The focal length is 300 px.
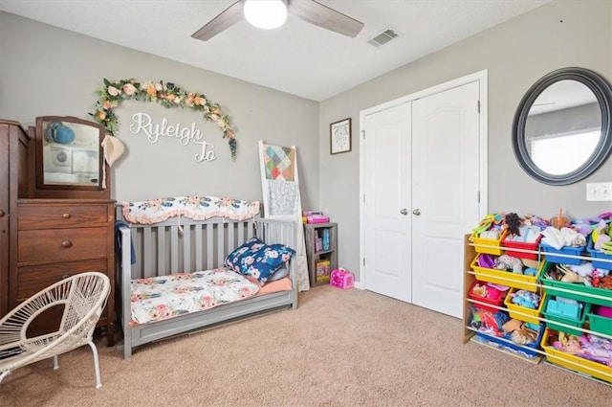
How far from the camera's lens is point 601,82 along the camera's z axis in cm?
188

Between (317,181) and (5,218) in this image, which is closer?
(5,218)

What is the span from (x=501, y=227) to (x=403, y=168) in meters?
1.14

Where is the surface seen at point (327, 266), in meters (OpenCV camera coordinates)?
(0.27, 0.80, 3.76)

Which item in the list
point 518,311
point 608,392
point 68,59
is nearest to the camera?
point 608,392

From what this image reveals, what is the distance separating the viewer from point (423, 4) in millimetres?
2092

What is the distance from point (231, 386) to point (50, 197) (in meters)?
1.98

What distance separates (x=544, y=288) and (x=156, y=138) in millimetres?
3277

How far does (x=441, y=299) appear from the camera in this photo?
9.00 ft

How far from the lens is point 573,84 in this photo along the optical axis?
2012 mm

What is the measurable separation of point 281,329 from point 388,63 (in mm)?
2714

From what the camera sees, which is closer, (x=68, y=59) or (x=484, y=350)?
(x=484, y=350)

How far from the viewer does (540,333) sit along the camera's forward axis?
6.22 ft

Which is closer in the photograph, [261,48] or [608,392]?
[608,392]

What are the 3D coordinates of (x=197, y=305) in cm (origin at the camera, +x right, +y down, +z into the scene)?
(-80, 76, 220)

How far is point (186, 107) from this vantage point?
9.86ft

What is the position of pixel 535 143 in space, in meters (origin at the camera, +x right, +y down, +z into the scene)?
(1.68, -0.44, 2.17)

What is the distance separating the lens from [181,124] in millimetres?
2971

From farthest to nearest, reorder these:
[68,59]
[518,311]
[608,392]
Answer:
[68,59]
[518,311]
[608,392]

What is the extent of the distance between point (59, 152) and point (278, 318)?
7.29 ft

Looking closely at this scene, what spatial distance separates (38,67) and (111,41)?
0.59 m

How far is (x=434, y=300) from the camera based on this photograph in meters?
2.79

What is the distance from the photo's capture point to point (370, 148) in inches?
134
